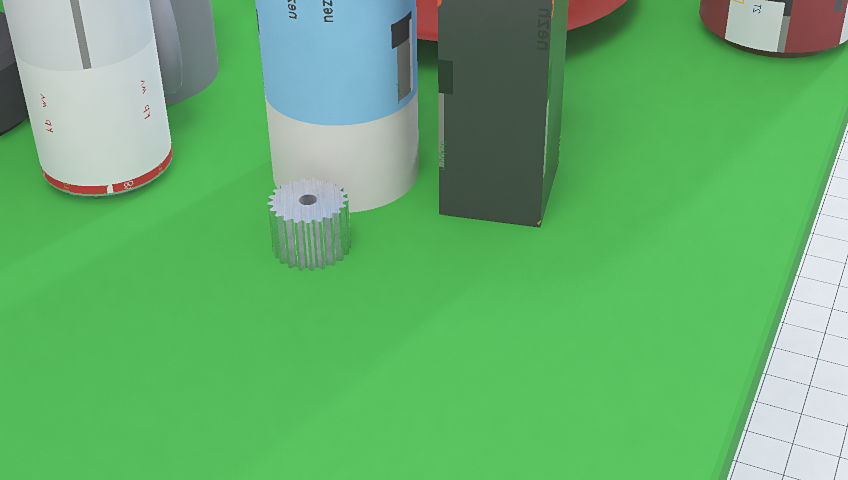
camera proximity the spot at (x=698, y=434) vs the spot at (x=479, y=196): spot at (x=698, y=434)
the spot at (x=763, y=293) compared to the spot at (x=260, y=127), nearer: spot at (x=763, y=293)
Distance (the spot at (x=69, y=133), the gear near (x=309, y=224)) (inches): 4.1
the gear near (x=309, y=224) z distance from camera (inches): 17.8
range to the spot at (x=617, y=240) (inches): 18.8
